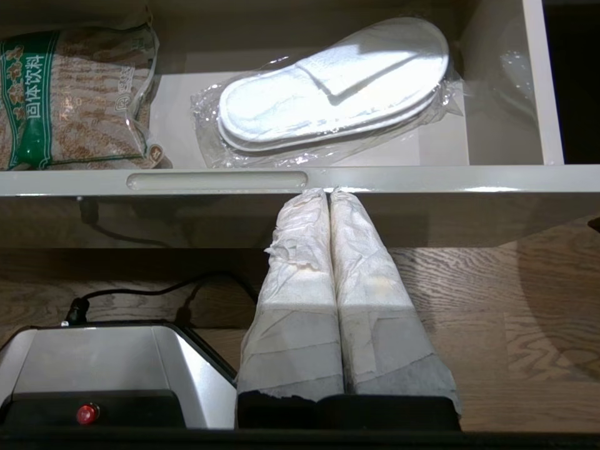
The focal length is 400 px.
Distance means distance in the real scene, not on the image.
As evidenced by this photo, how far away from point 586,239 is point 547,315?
0.585ft

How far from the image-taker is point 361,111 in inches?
17.75

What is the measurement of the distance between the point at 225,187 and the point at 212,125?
0.26m

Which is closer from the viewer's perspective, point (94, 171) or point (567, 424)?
point (94, 171)

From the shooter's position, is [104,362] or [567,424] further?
[567,424]

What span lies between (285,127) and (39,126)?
28.3 centimetres

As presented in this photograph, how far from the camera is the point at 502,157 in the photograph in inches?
15.18

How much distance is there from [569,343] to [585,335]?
39 millimetres

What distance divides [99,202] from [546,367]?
84.9cm

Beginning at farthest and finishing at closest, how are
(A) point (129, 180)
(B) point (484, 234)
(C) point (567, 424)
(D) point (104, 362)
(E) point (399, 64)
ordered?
(C) point (567, 424), (D) point (104, 362), (E) point (399, 64), (B) point (484, 234), (A) point (129, 180)

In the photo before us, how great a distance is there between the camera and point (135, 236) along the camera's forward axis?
0.38 meters

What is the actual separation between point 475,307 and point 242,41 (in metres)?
0.65

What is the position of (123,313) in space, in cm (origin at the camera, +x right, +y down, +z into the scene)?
(-37.5, 18.8, 85.0)

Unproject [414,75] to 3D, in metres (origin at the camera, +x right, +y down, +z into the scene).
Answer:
(0.125, -0.163, 0.444)

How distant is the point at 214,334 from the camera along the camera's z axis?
0.83 metres

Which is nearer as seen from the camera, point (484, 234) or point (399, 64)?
point (484, 234)

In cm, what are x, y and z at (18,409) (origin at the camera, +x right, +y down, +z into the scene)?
(-41.3, 27.0, 57.9)

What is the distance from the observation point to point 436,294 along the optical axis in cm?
81.4

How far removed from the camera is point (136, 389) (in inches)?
22.68

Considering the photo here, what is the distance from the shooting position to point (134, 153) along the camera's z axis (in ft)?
1.52

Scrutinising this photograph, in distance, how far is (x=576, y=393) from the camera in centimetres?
77.7

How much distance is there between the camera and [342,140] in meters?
0.47

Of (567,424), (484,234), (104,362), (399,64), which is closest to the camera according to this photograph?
(484,234)
